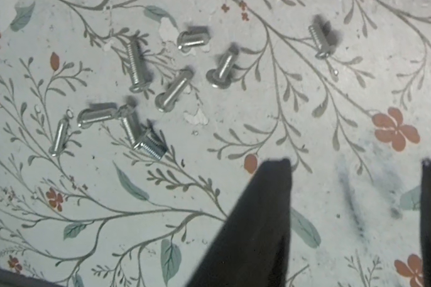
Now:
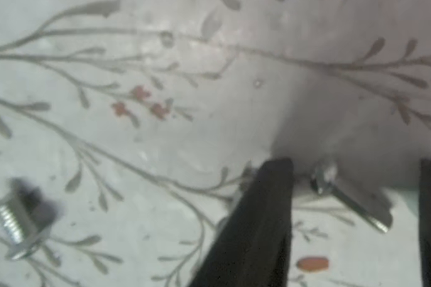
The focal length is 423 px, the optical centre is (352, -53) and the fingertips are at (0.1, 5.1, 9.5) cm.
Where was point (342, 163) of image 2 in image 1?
out of view
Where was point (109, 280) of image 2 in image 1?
[365, 93]
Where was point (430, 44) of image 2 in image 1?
out of view
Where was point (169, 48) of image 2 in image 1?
out of view
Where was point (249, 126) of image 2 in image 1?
out of view
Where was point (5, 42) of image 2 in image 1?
out of view
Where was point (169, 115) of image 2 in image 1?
out of view
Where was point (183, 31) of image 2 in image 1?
out of view
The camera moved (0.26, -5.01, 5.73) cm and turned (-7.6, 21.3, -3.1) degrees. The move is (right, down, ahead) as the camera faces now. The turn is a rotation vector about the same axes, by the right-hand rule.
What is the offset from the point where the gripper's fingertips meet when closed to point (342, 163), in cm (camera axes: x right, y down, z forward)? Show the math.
Match in image 1: out of view, so can't triangulate
Estimated depth ~ 9.6 cm
Right of the camera ~ -0.2 cm
Down from the camera ~ 4.6 cm
From the fingertips = (right, down, depth) - fingertips = (-0.2, 4.6, 9.6) - (0.1, 5.1, 9.5) = (-0.3, -0.5, 0.1) cm
If I closed now, would that point be between the fingertips? yes
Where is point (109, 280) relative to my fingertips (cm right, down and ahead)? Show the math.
Match in image 1: (365, 93)
Lens distortion: small
With the camera's turn undone = (365, 93) rotated by (7.6, -21.3, 3.1) degrees = (197, 35)
Shift in y = 35 - 280 = -245 px
Pixels from centre = 35 - (-53) = 88 px
Depth = (focal length * move down - pixels from centre * move ahead) / shift = (423 * (-5.01) - 88 * 5.73) / (-245) = (-2119.23 - 504.24) / (-245) = -2623.47 / (-245) = 10.7 cm
Right of the camera ~ -6.2 cm
Down from the camera ~ 7.9 cm
From the fingertips = (right, down, depth) - fingertips = (-6.2, 7.9, 10.7) - (0.1, 5.1, 9.5) = (-6.3, 2.8, 1.2) cm
If I closed now, would that point be between the fingertips? no
